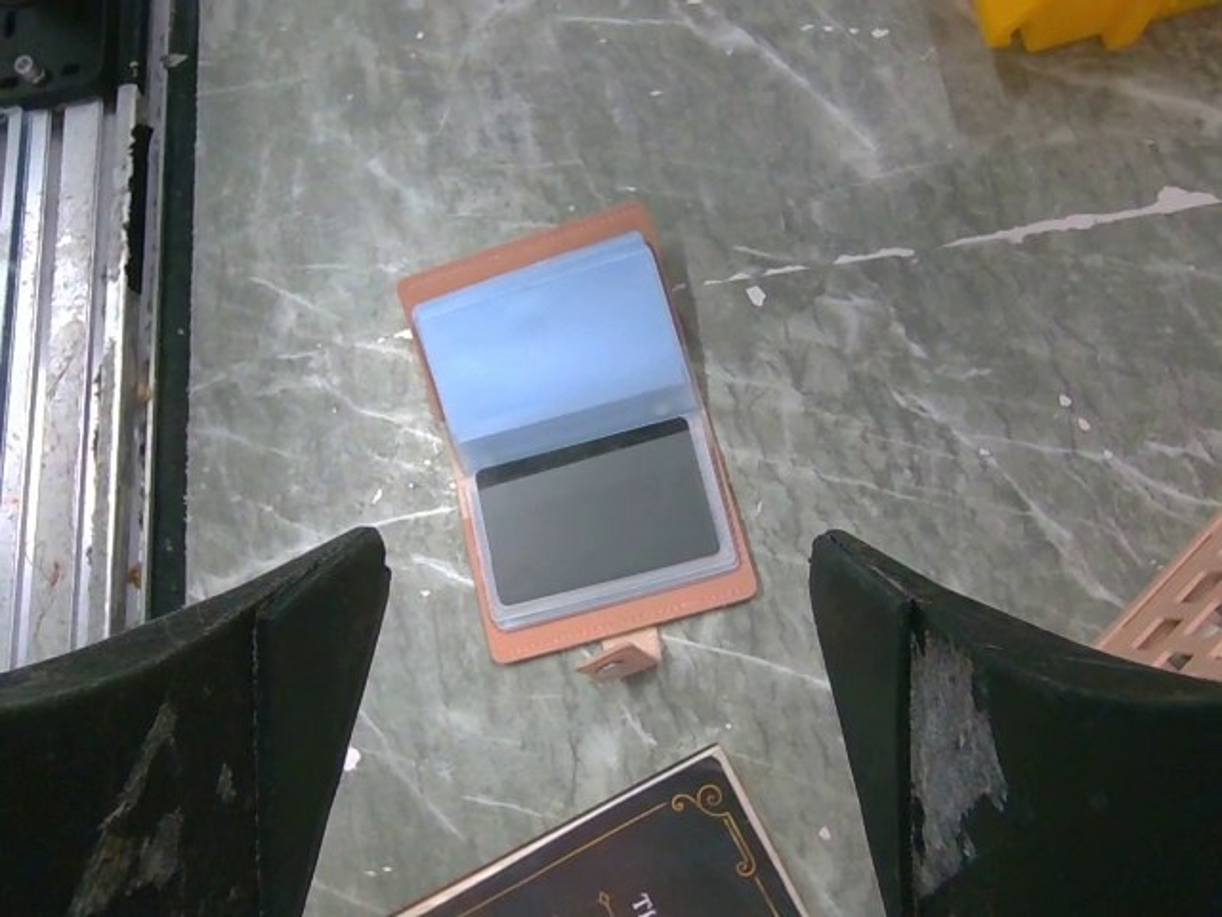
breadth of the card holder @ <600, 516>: 10cm
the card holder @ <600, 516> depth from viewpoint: 29cm
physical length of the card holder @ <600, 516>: 16cm
